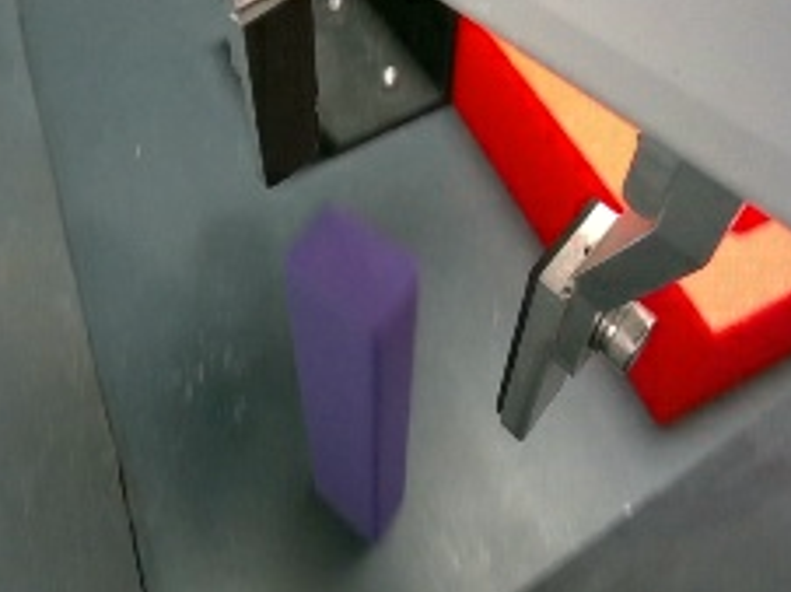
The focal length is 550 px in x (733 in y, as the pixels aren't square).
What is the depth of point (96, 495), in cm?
20.3
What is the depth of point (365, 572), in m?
0.208
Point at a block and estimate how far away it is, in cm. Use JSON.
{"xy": [351, 292], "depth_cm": 13.6}
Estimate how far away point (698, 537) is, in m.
0.179
